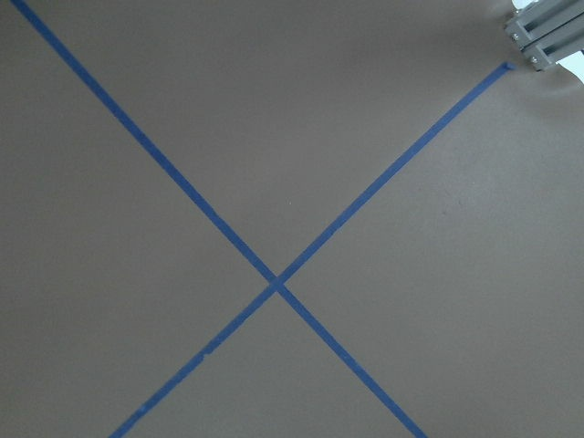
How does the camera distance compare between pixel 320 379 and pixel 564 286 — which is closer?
pixel 320 379

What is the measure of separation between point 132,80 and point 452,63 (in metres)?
0.339

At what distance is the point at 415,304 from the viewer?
0.463 metres

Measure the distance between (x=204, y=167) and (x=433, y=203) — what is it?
0.249 metres

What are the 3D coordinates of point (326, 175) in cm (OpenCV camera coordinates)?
(3.6, -4.9, 45.1)

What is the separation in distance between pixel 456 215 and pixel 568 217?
0.135 metres

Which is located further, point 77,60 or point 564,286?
point 564,286

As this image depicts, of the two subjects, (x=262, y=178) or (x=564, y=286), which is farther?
(x=564, y=286)

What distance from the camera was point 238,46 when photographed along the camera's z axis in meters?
0.439

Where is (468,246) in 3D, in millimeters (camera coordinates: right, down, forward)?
(195, 28, 469)

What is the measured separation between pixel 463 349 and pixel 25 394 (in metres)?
0.457

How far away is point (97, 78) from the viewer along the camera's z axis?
1.389 ft

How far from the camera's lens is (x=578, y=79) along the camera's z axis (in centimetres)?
48.0

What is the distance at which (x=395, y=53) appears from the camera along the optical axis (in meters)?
0.457

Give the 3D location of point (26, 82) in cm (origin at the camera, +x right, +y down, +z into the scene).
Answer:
(-26.2, -13.7, 41.6)

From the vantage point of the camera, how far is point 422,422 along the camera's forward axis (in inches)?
18.29

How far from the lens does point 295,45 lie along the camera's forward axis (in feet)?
1.461

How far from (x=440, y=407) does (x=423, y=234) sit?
0.191 m

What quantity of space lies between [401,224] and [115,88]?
0.328 metres

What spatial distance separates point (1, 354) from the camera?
16.34 inches

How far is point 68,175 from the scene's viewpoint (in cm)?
42.1
